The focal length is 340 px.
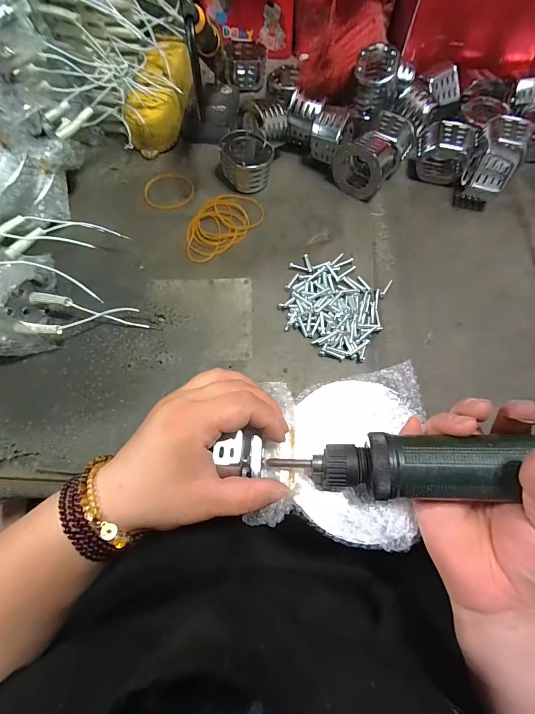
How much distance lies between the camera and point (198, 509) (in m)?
0.203

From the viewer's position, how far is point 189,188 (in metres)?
0.384

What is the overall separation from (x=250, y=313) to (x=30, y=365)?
0.668 feet

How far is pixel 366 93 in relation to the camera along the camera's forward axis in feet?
1.287

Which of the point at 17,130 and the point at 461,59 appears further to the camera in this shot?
the point at 461,59

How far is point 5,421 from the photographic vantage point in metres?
0.279

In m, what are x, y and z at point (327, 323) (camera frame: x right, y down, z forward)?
(0.055, -0.031, 0.312)

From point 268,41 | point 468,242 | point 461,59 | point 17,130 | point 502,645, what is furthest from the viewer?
point 268,41

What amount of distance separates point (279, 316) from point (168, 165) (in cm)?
24.1

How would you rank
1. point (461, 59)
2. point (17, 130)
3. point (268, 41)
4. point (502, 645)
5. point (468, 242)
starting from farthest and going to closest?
point (268, 41) → point (461, 59) → point (468, 242) → point (17, 130) → point (502, 645)

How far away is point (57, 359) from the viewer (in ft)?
1.002

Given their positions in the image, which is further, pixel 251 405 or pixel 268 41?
pixel 268 41

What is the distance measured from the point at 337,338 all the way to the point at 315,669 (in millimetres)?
225

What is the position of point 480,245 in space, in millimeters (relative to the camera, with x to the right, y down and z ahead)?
(234, -122, 370)

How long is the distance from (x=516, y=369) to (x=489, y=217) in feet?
0.623

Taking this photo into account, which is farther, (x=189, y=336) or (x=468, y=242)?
(x=468, y=242)

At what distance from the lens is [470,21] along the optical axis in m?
0.432

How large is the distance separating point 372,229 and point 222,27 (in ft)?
1.275

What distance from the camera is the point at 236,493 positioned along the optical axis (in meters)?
0.211

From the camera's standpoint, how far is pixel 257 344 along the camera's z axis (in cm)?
31.1

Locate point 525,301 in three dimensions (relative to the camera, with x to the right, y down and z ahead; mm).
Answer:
(258, -55, 338)

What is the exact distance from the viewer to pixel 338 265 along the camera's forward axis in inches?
13.66

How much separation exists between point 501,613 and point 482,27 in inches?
24.86
